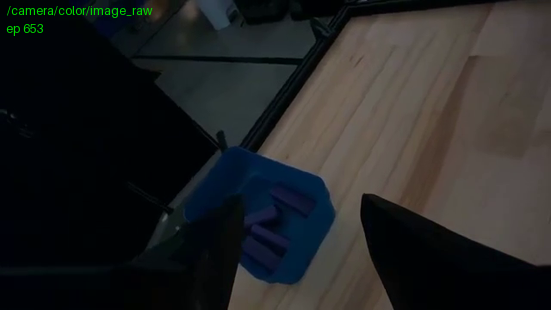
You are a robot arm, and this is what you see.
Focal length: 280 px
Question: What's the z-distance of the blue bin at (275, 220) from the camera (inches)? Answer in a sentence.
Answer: Looking through the camera, the blue bin at (275, 220) is about 14.8 inches away.

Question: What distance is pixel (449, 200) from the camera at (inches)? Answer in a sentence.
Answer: In camera coordinates, pixel (449, 200) has a depth of 11.7 inches.

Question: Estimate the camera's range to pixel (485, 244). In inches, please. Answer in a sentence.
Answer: Pixel (485, 244) appears at a camera distance of 10.3 inches.

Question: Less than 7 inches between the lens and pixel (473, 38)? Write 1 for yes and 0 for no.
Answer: 0

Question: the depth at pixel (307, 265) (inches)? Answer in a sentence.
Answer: The z-distance from the camera to pixel (307, 265) is 13.0 inches.

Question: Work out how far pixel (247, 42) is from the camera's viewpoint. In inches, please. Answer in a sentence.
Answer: The distance between the lens and pixel (247, 42) is 107.4 inches.

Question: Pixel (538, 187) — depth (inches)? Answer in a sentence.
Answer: The range from the camera to pixel (538, 187) is 10.5 inches.

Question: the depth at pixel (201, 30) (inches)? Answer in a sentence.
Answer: Measured from the camera, pixel (201, 30) is 138.0 inches away.

